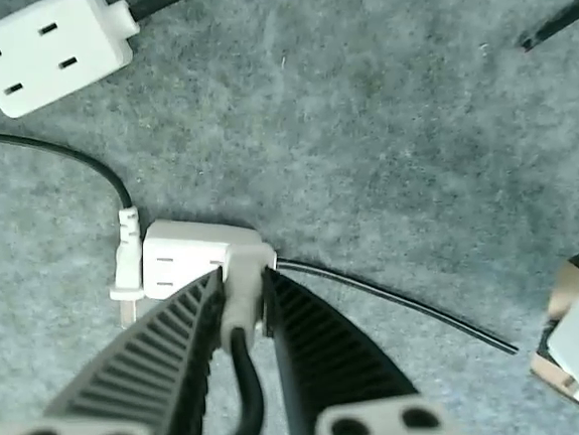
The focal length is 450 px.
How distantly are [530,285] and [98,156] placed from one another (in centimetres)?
20.8

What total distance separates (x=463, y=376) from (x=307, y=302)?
0.548 feet

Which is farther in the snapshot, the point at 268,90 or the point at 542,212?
the point at 542,212

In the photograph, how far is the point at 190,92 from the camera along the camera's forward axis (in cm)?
18.2

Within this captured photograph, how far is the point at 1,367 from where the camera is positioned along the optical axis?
9.41 inches

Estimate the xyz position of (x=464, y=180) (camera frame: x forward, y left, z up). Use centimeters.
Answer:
(19.9, -7.6, 1.6)

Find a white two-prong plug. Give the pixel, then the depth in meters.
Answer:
(246,262), 0.136 meters

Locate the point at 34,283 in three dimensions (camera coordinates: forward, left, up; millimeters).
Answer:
(218, 123, -32)

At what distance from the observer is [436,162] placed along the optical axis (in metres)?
0.196

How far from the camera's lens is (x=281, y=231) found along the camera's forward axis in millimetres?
208

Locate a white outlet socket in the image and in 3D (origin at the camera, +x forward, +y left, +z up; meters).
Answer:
[178, 262], at (0.190, 0.047, -0.019)

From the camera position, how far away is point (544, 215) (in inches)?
8.14

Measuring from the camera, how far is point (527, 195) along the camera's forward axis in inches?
7.98

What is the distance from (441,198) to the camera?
0.665 ft

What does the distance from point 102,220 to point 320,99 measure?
11.1 cm

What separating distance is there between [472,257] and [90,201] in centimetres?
17.7

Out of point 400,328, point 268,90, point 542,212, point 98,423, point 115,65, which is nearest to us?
point 98,423

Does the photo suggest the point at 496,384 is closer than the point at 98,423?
No

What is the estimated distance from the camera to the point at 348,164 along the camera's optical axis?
0.642ft
